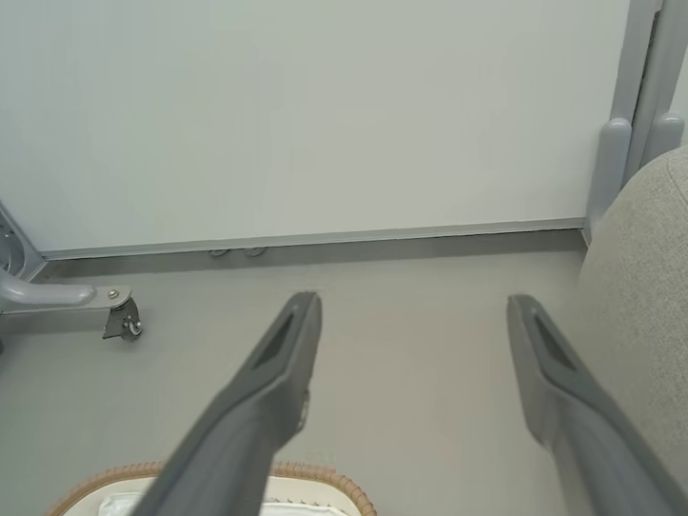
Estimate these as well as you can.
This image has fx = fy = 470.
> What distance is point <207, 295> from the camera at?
Looks like 32.3 in.
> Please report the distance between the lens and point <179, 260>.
Its depth is about 36.1 in.
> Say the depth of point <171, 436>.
Maybe 24.4 in.
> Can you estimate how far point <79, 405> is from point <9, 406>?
About 4.6 in, straight-line.
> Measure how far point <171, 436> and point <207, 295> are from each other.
I get 10.2 in.
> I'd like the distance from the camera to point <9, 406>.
It's roughly 28.4 in from the lens.
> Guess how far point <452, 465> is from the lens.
20.2 in, roughly.
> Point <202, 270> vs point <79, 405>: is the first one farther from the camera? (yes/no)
yes
